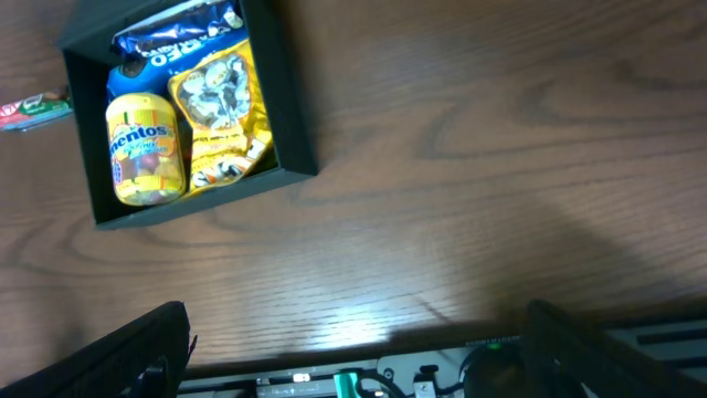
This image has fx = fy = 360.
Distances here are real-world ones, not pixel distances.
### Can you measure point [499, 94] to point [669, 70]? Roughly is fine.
13cm

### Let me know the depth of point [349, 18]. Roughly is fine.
35cm

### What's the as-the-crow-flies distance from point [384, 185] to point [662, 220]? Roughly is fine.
23cm

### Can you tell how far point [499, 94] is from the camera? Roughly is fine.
32cm

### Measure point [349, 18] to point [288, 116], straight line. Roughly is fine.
12cm

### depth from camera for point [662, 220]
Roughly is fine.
28cm

